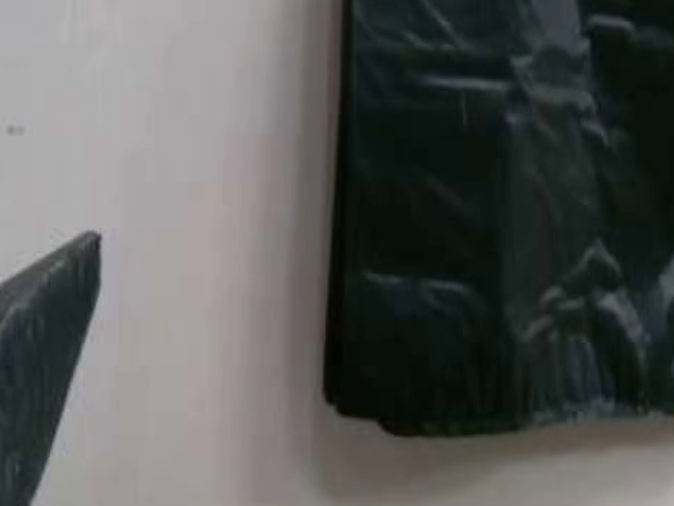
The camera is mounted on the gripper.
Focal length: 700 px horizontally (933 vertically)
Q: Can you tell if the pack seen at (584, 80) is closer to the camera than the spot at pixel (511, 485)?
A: Yes
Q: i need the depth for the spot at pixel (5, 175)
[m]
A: 0.367 m.
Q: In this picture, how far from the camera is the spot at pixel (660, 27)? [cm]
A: Approximately 37.2 cm.
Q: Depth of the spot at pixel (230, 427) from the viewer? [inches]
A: 15.6 in, roughly.
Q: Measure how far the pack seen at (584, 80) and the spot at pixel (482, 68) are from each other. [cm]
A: I get 5.9 cm.
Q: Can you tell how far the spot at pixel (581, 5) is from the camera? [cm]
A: The camera is 36.1 cm from the spot at pixel (581, 5).
